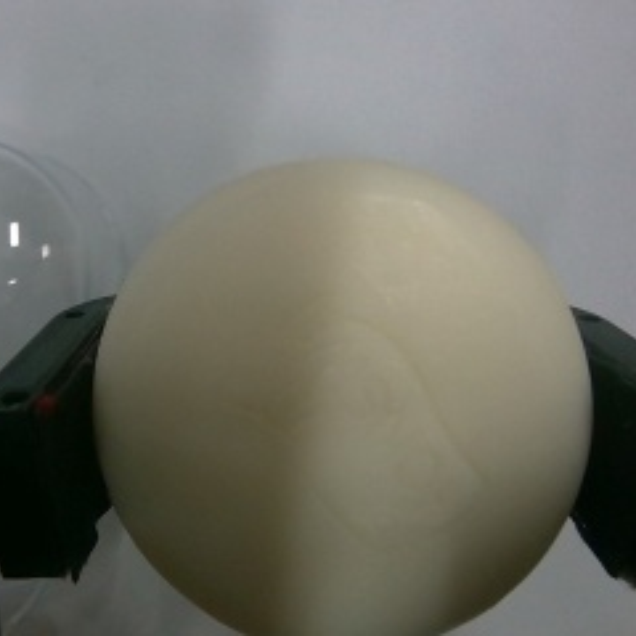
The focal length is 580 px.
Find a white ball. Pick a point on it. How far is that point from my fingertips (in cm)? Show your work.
Where the fingertips would meet: pixel (319, 356), depth ≈ 11.4 cm
White ball: pixel (343, 382), depth ≈ 6.6 cm
Forward = object depth - fingertip depth = 6.6 - 11.4 = -4.8 cm
Right of the fingertips ≈ -0.1 cm
Down from the fingertips ≈ 0.0 cm
Distance = sqrt(forward^2 + right^2 + down^2) = sqrt((-4.8)^2 + (-0.1)^2 + 0.0^2) = 4.8 cm
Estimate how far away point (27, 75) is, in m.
0.115
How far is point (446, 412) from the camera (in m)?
0.066
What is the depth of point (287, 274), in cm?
6.6
